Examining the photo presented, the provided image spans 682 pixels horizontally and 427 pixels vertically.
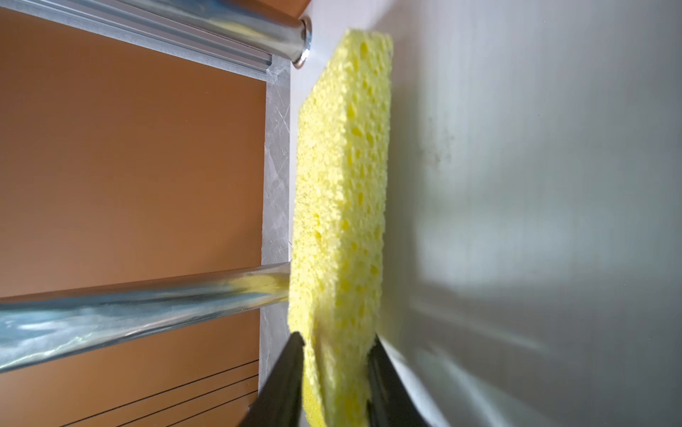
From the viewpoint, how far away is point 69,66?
363mm

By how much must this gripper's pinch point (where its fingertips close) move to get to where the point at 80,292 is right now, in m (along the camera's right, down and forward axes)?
(-0.117, -0.013, 0.017)

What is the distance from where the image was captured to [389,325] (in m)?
0.097

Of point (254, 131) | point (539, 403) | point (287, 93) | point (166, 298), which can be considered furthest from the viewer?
point (254, 131)

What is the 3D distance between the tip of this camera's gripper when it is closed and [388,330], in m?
0.024

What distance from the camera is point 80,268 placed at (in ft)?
1.281

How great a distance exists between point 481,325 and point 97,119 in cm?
55.1

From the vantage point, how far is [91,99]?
37.9cm

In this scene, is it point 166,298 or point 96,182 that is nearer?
point 166,298

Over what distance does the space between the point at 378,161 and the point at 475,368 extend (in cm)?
6.2

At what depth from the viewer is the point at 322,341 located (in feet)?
0.264

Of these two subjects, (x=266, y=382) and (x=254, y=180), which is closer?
(x=266, y=382)

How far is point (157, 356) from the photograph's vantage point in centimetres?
46.0

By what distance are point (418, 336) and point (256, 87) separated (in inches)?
21.20

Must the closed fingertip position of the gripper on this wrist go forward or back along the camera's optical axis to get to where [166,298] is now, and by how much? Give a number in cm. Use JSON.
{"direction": "forward", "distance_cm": 3.2}

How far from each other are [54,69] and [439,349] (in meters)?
0.579

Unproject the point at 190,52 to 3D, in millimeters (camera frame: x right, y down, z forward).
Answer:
(-257, -260, 432)

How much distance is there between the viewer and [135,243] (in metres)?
0.424

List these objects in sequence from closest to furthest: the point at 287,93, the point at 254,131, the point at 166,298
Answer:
the point at 166,298 < the point at 287,93 < the point at 254,131

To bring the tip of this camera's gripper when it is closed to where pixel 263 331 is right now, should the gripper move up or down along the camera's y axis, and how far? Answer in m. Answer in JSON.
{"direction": "down", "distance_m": 0.178}

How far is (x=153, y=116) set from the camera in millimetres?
420

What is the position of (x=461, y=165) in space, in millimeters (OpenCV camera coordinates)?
(37, -11, 69)

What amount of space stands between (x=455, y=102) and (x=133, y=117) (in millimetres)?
516

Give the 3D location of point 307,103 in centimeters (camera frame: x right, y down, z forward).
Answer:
(-1.2, -4.4, 10.9)

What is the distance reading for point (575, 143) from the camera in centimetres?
5.0
